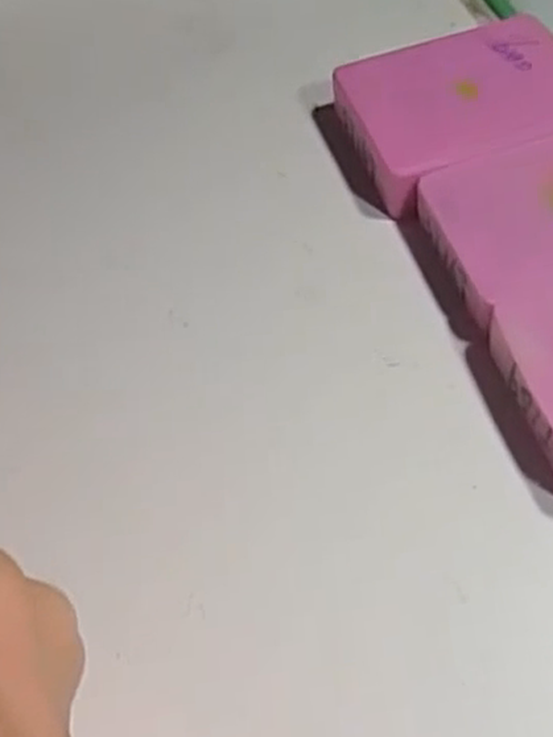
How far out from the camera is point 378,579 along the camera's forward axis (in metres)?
0.771

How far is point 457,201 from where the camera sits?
0.243 m

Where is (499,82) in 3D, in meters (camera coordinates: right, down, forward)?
(0.072, -0.092, 0.264)

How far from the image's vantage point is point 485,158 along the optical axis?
0.248m

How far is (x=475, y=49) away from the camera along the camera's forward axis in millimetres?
274

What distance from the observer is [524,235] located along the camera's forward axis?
234mm

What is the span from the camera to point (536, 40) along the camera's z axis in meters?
0.270

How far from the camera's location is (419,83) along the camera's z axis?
0.886ft

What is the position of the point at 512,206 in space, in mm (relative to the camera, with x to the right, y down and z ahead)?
(68, -47, 239)

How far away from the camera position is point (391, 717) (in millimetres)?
777

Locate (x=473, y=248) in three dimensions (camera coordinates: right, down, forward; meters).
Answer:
(0.055, -0.034, 0.235)

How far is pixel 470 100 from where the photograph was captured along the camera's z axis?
0.259m
